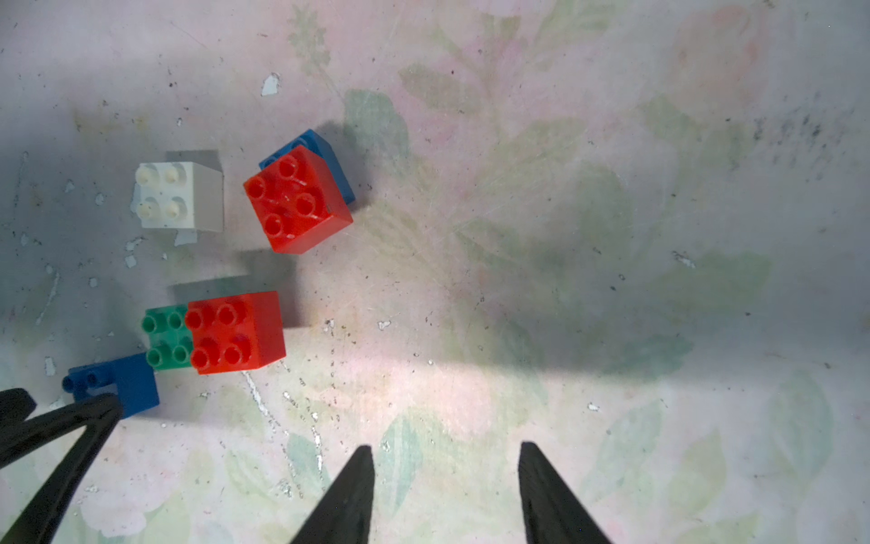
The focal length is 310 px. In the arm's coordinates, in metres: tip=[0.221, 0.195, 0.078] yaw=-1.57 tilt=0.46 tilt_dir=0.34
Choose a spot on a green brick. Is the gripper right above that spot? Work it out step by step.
Green brick: at (167, 337)
Where the gripper would land: (459, 378)
Offset right in the picture ≈ -0.156 m
Offset up in the picture ≈ 0.018 m
Picture right, in the arm's axes = (cos(yaw), sin(yaw)) = (cos(-1.57), sin(-1.57)) = (0.001, -1.000)
Picture up, in the arm's axes = (-sin(yaw), cos(yaw)) = (1.000, 0.001)
Move = offset right · picture right + offset up · picture up = -0.156 · (0.001, -1.000) + 0.018 · (1.000, 0.001) = (0.018, 0.156) m
Target = tip + move = (0.221, 0.195) + (0.018, 0.156) = (0.239, 0.351) m
Distance to move = √(0.018² + 0.156²) = 0.157 m
Lined up (within 0.02 m)? 0.157 ≥ 0.02, so no
